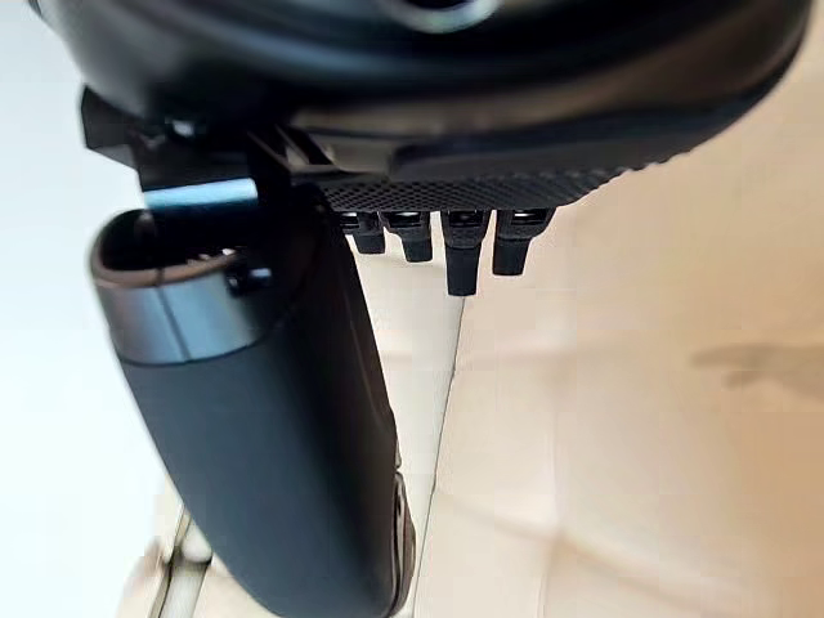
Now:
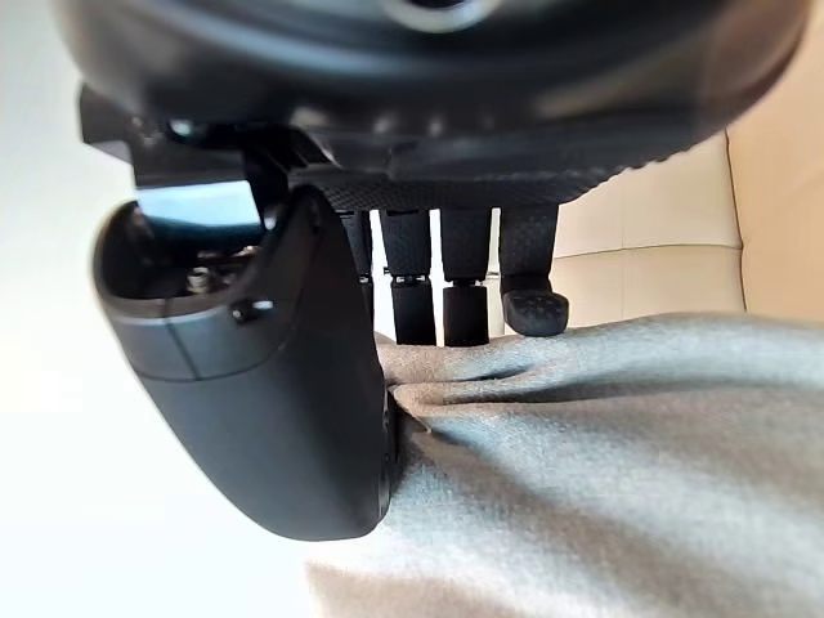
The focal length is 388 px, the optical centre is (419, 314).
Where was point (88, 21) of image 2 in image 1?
on the gripper
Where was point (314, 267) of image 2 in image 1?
on the gripper
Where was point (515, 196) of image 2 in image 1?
on the gripper
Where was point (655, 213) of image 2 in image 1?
hidden
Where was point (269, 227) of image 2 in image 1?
moved
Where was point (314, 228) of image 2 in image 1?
on the gripper
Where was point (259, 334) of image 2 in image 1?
on the gripper
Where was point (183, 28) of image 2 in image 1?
on the gripper
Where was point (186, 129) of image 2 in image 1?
on the gripper
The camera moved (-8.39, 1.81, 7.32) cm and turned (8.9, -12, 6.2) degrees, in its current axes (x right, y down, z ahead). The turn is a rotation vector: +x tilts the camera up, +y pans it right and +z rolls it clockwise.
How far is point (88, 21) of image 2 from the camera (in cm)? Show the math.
In image 1: it moves with the camera, so can't triangulate
Depth by eye ≈ 4.0 cm
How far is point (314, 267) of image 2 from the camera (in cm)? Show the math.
In image 1: it moves with the camera, so can't triangulate
Depth by eye ≈ 5.6 cm
